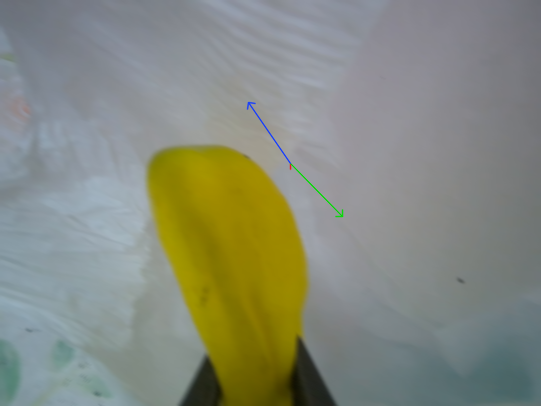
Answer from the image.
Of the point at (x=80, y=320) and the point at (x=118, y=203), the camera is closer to the point at (x=80, y=320).
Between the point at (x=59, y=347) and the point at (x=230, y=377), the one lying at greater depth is the point at (x=59, y=347).
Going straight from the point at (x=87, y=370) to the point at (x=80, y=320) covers 1.3 in.
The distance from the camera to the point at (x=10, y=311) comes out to 5.6 in.
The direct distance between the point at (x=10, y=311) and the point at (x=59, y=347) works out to 1.6 in.
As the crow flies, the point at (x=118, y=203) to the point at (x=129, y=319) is 3.9 in.
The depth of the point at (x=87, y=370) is 5.6 in.
